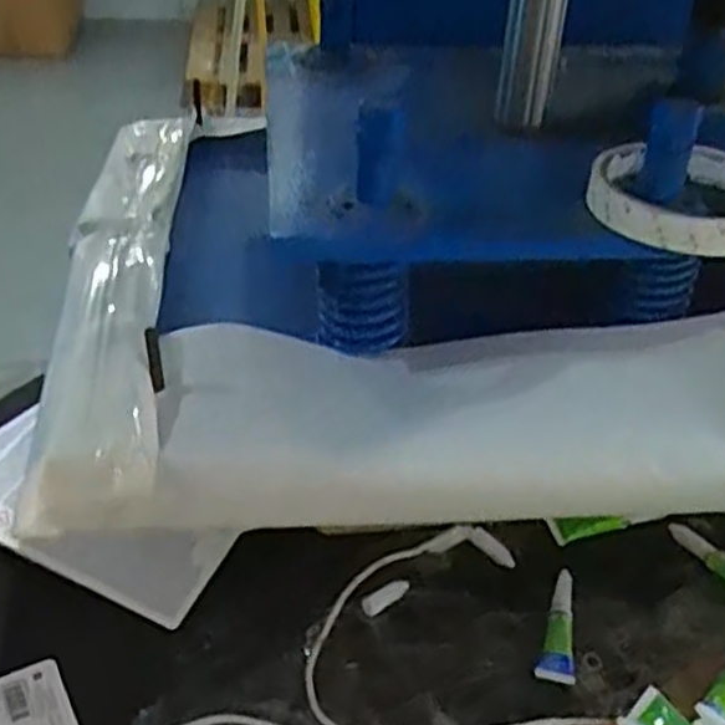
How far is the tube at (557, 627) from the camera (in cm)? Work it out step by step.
Opposite edges: (564, 568), (564, 685)
Actual size ~ 6.6 cm
Apparent size = 685 - 568 = 117 px
Focal length ~ 890 px
Depth = focal length * actual size / apparent size = 890 * 6.6 / 117 = 50.2 cm
